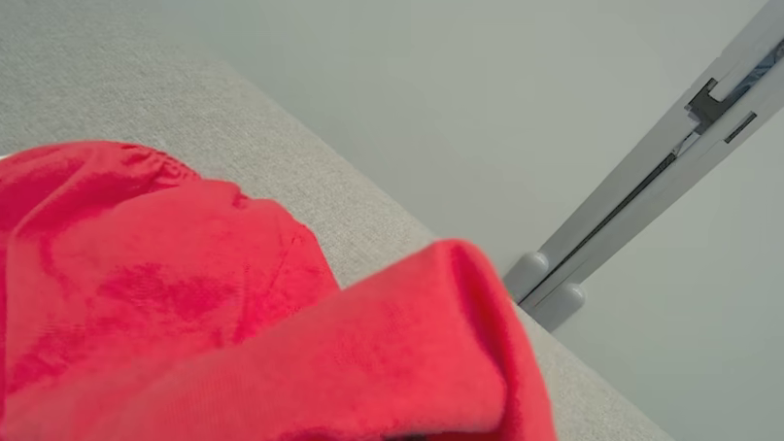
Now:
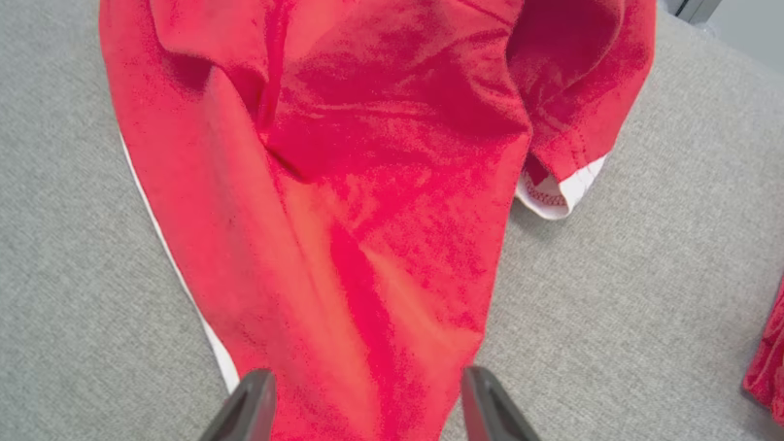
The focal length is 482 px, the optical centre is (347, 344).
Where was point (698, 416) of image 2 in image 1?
out of view
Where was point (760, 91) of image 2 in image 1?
out of view
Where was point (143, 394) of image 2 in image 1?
out of view
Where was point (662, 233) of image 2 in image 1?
out of view
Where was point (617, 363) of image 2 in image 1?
out of view
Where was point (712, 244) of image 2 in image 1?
out of view
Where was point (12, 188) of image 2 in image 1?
out of view
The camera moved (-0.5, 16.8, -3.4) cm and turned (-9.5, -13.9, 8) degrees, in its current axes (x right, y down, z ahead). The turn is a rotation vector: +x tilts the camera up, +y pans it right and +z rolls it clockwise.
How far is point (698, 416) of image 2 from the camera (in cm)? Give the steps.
Match in image 1: out of view, so can't triangulate
Estimated depth ≈ 18.2 cm
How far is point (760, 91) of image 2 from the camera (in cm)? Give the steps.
Match in image 1: out of view, so can't triangulate
Estimated depth ≈ 28.7 cm
